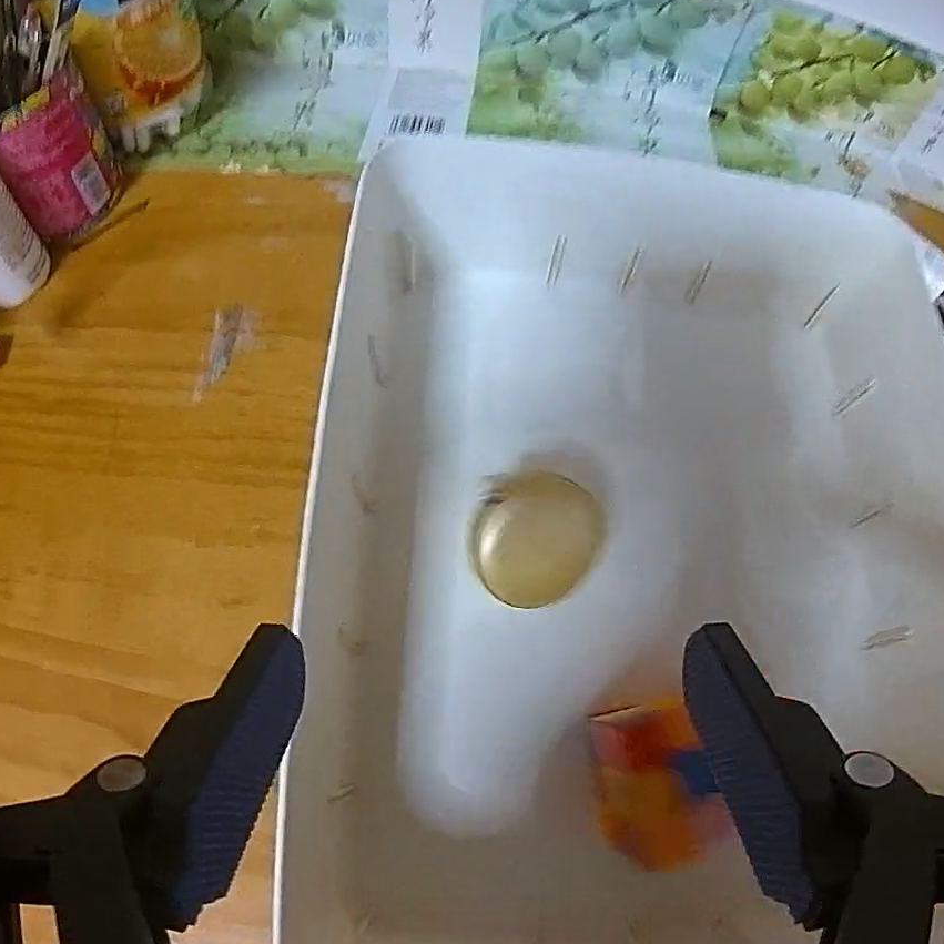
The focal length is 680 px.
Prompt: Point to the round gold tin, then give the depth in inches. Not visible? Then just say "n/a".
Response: x=538, y=538, 10.3 in

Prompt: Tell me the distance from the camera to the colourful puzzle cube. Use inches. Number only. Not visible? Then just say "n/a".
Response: 7.5

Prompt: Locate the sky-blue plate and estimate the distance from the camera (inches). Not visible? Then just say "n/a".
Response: n/a

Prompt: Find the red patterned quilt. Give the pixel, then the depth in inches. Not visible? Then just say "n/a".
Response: n/a

